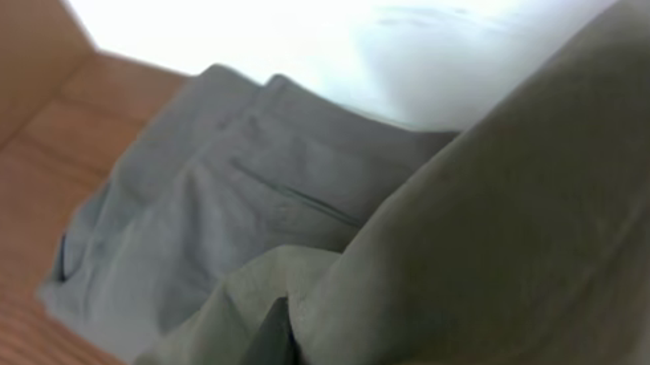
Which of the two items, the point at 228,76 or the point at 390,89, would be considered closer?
the point at 390,89

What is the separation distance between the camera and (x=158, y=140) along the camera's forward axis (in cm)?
38.5

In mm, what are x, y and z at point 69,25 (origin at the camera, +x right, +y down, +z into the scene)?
(-286, -175, 461)

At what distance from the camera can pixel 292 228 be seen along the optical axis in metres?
0.32

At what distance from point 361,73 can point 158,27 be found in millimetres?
215

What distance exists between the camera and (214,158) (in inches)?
13.92

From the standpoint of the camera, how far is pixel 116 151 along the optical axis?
0.42 meters

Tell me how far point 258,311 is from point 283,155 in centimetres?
17.8

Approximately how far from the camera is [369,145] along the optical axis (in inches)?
14.22

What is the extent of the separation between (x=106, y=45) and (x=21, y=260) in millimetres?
259

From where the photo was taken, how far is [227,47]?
39.2 centimetres

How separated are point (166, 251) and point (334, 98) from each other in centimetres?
19.1

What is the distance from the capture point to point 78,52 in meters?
0.48

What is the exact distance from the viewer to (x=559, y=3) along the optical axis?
23.3 centimetres

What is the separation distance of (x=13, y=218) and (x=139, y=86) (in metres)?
0.18

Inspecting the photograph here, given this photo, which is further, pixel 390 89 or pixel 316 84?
pixel 316 84

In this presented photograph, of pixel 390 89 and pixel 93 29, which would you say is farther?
pixel 93 29

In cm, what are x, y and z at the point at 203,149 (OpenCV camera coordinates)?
(-10.4, -2.9, 36.5)

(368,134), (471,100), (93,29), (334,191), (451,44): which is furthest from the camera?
(93,29)

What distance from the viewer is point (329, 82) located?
14.54 inches

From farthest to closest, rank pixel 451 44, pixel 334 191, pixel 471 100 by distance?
pixel 334 191
pixel 471 100
pixel 451 44

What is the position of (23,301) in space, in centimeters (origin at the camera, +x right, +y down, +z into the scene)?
(-24.8, 9.8, 34.4)

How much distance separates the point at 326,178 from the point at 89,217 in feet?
0.67
